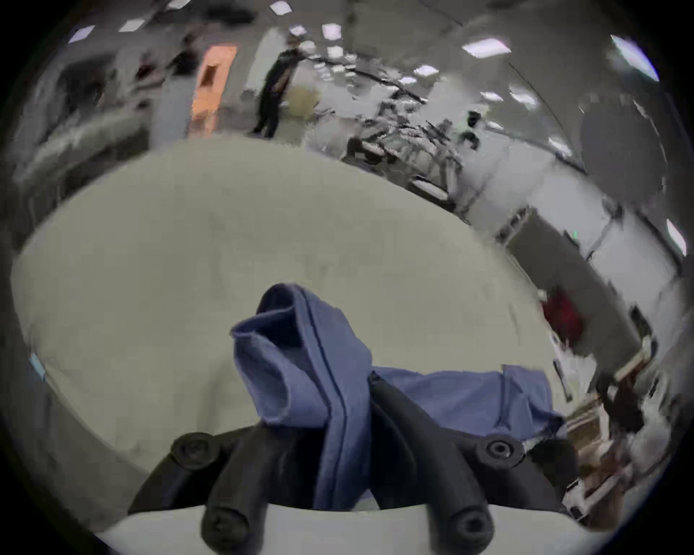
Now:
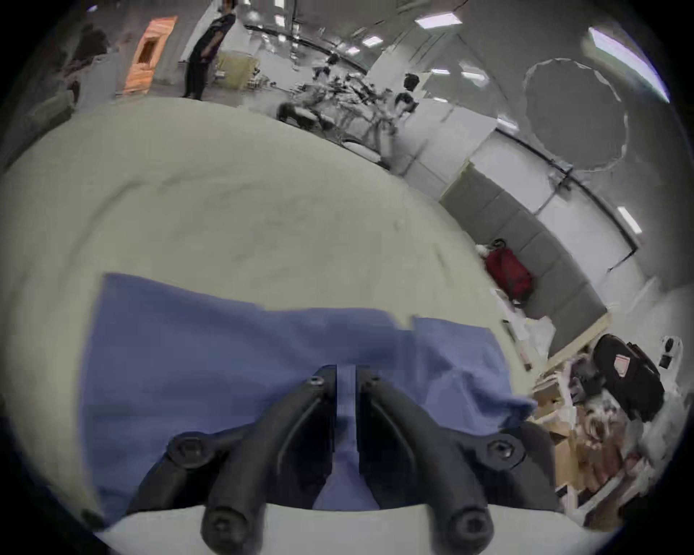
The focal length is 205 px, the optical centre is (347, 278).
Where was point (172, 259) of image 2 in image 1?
[375, 335]
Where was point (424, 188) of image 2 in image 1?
[488, 223]
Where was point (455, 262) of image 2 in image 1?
[520, 316]
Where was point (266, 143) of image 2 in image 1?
[377, 210]
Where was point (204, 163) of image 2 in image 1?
[350, 242]
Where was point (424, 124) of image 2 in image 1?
[485, 158]
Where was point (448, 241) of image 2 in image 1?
[515, 295]
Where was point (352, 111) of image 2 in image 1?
[417, 145]
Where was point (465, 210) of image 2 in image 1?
[529, 256]
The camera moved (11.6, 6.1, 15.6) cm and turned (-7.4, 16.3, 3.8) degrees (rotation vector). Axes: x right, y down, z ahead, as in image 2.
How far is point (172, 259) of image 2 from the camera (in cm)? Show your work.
Match in image 1: (375, 335)
Lens distortion: too large to triangulate
Depth by eye ~ 13.9 cm
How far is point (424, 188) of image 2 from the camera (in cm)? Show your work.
Match in image 1: (488, 223)
Lens distortion: too large to triangulate
Depth by eye ~ 282.6 cm
